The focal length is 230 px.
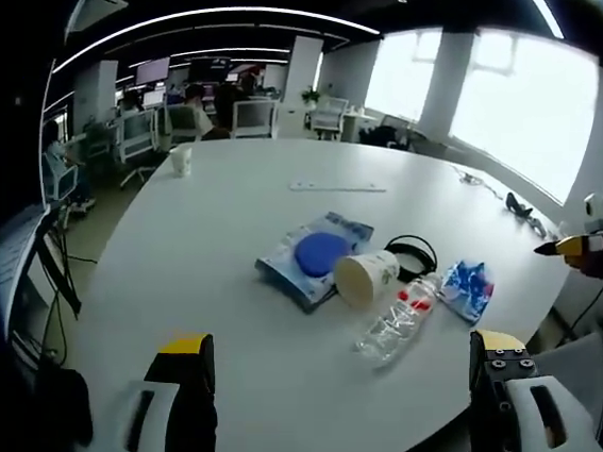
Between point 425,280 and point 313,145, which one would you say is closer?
point 425,280

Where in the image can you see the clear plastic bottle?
[397, 320]

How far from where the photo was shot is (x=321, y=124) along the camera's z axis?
3.151 m

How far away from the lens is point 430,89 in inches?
97.81

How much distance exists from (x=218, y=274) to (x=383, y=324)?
0.243 metres

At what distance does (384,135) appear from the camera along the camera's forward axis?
2561 mm

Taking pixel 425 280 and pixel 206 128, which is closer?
pixel 425 280

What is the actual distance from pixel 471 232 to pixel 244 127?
2194 mm

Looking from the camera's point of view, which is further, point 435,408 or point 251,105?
point 251,105

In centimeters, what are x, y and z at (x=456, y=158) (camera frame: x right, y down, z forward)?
(171.7, -80.3, 202.9)

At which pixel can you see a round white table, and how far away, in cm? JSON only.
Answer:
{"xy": [218, 255], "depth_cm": 35.7}

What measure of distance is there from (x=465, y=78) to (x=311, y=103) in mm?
2360

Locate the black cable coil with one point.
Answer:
(412,254)

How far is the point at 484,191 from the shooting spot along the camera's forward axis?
2.995 ft

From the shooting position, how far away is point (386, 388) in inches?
7.60

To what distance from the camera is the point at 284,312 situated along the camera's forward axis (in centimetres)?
28.1

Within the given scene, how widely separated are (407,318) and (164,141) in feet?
10.056

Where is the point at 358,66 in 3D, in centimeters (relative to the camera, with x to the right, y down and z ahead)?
(112.4, -363.6, 403.7)

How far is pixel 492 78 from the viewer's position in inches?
58.20

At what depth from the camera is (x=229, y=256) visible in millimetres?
358
